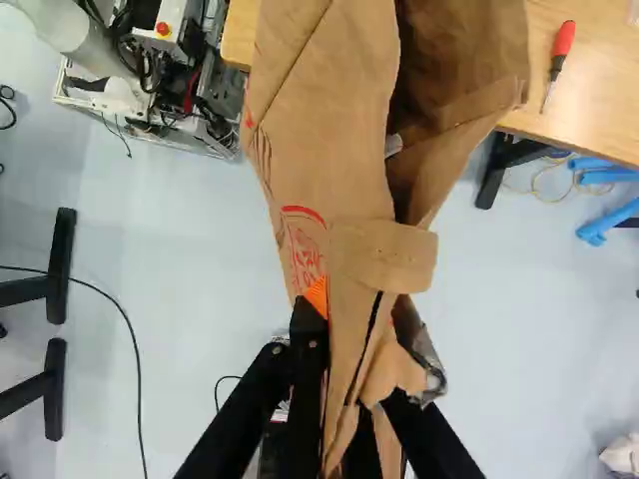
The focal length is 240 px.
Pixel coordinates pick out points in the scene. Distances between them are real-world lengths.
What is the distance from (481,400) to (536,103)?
1.376m

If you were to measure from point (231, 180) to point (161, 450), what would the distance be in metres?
1.487

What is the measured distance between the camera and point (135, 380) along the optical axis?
121.9 cm

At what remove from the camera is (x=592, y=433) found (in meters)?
1.223

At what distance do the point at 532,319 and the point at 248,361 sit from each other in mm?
1463

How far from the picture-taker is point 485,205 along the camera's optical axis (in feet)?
3.698

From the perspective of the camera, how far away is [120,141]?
1133mm

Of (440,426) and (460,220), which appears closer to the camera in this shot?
(440,426)

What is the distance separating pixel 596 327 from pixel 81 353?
2.701m

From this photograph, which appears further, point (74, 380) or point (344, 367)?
point (74, 380)

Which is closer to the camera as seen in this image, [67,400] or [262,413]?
[262,413]

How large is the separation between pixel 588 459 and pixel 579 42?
202.7cm

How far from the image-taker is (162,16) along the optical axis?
59.8cm

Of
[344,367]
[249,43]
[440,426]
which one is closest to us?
[440,426]

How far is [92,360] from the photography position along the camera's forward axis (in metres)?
1.212

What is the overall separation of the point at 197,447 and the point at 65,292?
67.13 inches

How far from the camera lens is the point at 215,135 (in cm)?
96.0

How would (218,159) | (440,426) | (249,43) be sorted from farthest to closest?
(218,159) > (249,43) > (440,426)

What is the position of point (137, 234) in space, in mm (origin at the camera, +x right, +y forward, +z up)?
(-954, 1170, 79)

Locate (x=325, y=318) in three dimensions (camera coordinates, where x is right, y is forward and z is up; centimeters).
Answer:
(-0.2, 13.7, -4.0)

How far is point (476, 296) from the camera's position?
1183mm

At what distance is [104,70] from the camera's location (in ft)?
1.891

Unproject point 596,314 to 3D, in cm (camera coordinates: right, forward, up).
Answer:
(138.5, 118.5, -33.6)
